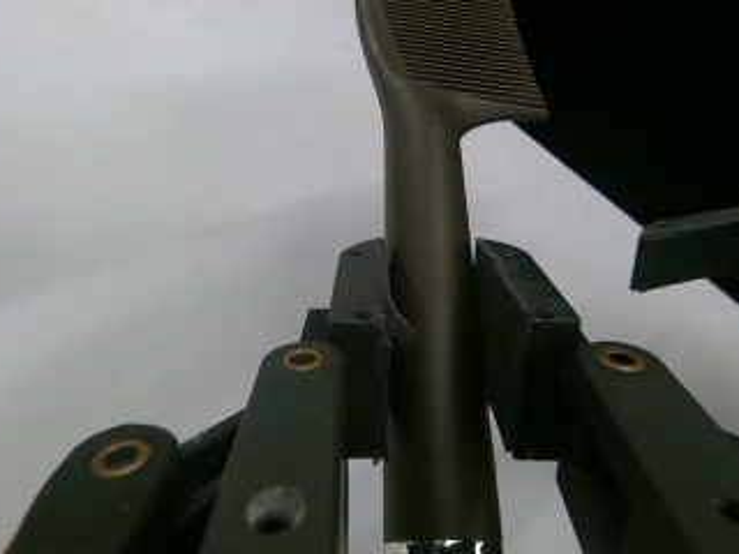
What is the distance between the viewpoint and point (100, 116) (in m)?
0.23

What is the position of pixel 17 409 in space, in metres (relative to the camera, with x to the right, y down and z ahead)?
(-0.097, 0.037, 0.139)

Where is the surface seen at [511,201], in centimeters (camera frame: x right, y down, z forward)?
(8.9, -4.7, 31.3)

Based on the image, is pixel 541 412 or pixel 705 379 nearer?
pixel 541 412

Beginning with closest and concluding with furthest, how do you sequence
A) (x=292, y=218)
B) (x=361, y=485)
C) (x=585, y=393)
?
1. (x=585, y=393)
2. (x=361, y=485)
3. (x=292, y=218)

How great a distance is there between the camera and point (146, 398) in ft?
0.51

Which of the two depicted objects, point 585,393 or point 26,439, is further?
point 26,439

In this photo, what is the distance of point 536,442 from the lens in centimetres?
7.4

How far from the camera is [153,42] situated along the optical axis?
11.05 inches

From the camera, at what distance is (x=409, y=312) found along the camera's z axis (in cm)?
9.0

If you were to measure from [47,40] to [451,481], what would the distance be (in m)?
0.28

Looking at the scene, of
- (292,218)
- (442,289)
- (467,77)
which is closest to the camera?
(442,289)

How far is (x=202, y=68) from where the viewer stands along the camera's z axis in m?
0.28

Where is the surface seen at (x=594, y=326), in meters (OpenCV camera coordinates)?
(0.120, 0.026, 0.264)

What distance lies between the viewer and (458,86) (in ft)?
0.40

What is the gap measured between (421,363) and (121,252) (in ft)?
0.47

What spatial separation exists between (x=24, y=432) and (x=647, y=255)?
0.657ft

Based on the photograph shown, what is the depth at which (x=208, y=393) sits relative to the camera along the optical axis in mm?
163

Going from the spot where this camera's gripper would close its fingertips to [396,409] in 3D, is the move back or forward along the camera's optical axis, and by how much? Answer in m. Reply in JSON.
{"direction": "back", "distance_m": 0.027}

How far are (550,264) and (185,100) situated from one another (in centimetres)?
21.7

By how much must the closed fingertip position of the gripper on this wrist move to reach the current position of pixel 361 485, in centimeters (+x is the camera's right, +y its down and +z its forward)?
(-1.5, 6.6, 5.1)

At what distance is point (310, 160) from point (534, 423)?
0.22 m

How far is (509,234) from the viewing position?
290 millimetres

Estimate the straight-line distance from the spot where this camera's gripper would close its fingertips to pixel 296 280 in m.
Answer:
0.11

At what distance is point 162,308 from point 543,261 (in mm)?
203

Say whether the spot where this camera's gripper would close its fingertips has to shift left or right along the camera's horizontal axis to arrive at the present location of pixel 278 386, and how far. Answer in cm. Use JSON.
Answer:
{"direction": "left", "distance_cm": 2.4}

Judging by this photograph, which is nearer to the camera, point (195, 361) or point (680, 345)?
point (195, 361)
